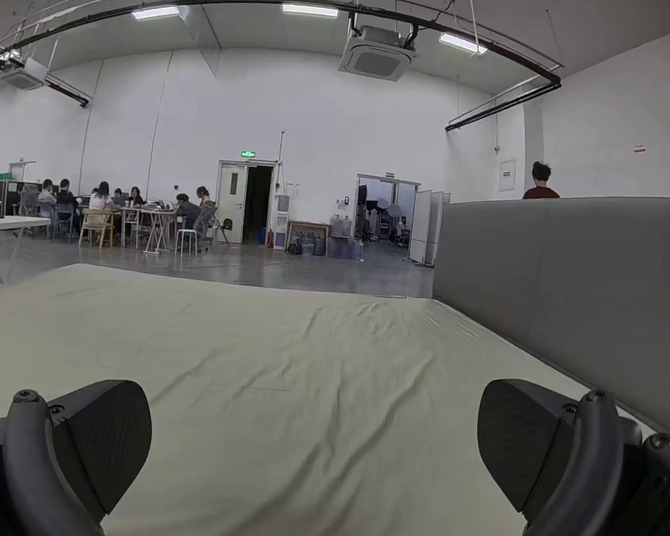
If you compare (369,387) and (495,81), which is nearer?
(369,387)

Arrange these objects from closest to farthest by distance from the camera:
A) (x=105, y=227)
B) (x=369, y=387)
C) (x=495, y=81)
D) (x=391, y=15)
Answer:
(x=369, y=387)
(x=391, y=15)
(x=105, y=227)
(x=495, y=81)

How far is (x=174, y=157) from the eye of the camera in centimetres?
652.4

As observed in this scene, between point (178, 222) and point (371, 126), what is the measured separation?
5.400 m

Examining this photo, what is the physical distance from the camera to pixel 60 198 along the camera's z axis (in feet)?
12.595

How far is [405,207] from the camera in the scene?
8373mm

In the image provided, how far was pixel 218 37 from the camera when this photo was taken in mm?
5572

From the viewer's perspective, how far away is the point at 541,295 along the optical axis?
0.786 m

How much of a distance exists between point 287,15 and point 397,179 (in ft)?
16.413

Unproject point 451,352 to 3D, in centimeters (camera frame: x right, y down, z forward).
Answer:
(35.5, 25.7, 83.1)

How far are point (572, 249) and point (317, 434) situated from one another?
2.658ft

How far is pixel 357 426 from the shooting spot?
47.6 cm

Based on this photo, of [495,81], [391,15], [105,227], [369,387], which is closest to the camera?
[369,387]

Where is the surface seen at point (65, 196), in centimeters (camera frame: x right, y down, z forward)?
(-515.4, -127.4, 389.6)

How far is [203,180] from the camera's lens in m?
6.790

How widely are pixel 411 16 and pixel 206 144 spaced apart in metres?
5.774

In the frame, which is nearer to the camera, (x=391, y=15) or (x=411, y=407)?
(x=411, y=407)

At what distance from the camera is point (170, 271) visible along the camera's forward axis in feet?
11.556

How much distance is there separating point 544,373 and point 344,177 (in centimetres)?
717.5

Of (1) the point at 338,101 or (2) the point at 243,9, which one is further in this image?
(1) the point at 338,101

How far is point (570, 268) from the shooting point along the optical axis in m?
0.674

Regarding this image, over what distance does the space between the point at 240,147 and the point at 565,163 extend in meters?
8.541

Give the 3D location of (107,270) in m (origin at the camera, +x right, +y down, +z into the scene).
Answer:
(-1.142, 0.033, 1.187)
